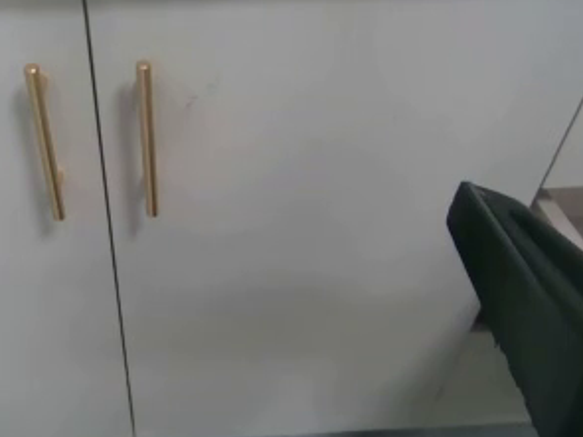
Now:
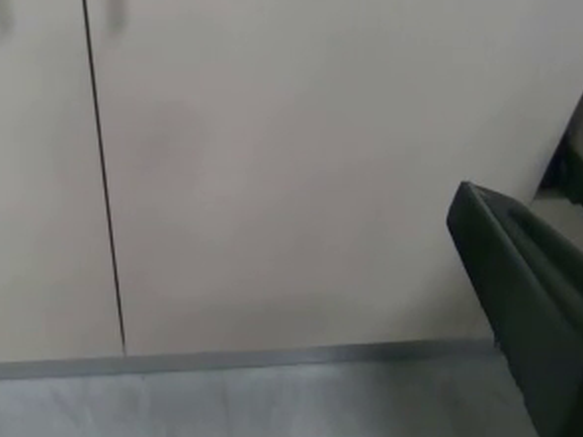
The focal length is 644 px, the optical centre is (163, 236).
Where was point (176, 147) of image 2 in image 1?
[179, 306]
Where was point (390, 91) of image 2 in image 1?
[348, 267]
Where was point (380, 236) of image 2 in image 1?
[345, 358]
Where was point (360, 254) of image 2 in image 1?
[330, 371]
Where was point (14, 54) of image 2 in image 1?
[54, 252]
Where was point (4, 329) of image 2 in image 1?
[35, 426]
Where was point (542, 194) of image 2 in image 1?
[477, 328]
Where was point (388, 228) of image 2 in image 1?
[352, 353]
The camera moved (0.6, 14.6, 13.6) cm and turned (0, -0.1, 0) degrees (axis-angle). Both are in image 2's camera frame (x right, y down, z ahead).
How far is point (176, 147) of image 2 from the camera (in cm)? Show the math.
Same point in image 1: (179, 306)
Lens distortion: small
With the camera's turn undone = (179, 306) rotated by (0, 0.1, 0) degrees = (180, 306)
Shift in y = 306 − 147 = 159 px
Pixels from centre = 306 − 236 = 70 px
Depth = (focal length × move down − pixels from centre × move ahead) ÷ shift = (644 × 14.6 − 70 × 13.6) ÷ 159 = (9402.4 − 952) ÷ 159 = 8450.4 ÷ 159 = 53.1 cm
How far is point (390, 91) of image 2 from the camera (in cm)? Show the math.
Same point in image 1: (348, 267)
Lens distortion: small
With the camera's turn undone = (348, 267) rotated by (0, 0.1, 0) degrees = (349, 267)
Shift in y = 267 − 91 = 176 px
Pixels from centre = 267 − 236 = 31 px
Depth = (focal length × move down − pixels from centre × move ahead) ÷ shift = (644 × 14.6 − 31 × 13.6) ÷ 176 = (9402.4 − 421.6) ÷ 176 = 8980.8 ÷ 176 = 51.0 cm
